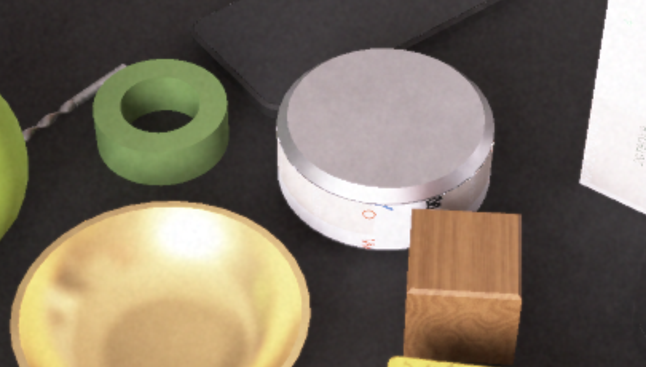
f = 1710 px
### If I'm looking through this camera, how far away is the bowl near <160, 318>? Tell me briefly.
Approximately 635 mm.

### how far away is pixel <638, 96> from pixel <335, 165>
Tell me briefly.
It's about 117 mm.

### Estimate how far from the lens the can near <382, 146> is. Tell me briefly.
I'd say 652 mm.

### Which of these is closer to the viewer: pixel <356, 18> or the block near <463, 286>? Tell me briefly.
Going with the block near <463, 286>.

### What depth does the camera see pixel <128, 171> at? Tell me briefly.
Maybe 684 mm.

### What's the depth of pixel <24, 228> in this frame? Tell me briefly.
That's 670 mm.

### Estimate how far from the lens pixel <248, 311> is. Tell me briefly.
634 mm, roughly.

